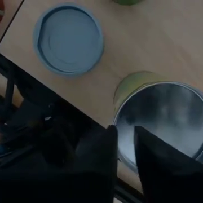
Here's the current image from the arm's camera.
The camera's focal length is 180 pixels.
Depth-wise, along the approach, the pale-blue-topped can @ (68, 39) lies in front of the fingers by 91 mm.
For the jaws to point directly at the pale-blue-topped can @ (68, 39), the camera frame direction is up.
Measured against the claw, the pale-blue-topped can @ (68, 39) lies left.
